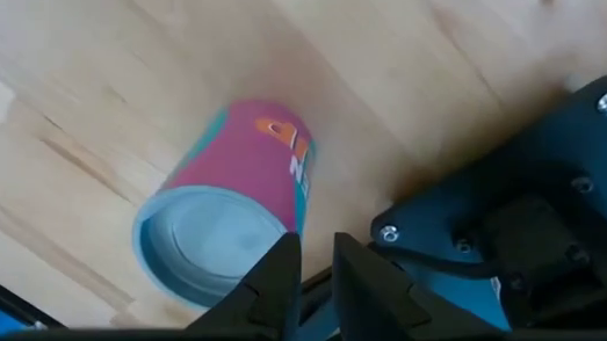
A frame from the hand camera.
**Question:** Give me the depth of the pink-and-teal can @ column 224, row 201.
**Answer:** Looks like 13.0 cm.

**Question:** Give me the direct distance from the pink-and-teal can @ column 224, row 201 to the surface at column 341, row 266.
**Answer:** 5.4 cm

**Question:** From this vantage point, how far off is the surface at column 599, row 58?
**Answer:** Approximately 16.8 cm.

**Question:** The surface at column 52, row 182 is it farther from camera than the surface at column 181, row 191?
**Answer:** yes

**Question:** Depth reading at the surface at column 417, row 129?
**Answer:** Somewhere near 19.3 cm.

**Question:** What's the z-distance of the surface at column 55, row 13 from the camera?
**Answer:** Its depth is about 18.6 cm.

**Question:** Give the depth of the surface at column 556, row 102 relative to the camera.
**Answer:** It's 17.9 cm away.

